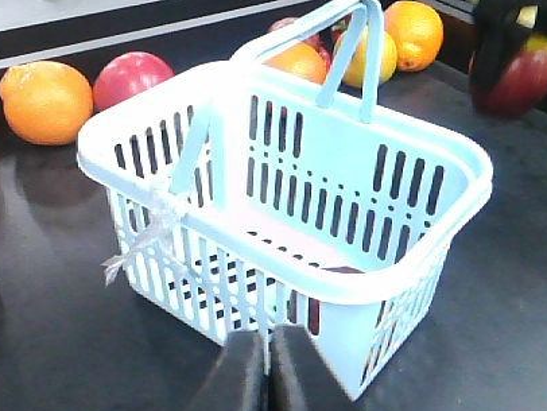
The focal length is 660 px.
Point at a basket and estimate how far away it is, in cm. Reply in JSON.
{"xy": [275, 200], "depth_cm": 64.6}
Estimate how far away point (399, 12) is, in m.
0.890
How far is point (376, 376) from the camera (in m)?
0.509
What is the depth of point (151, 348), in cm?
52.8
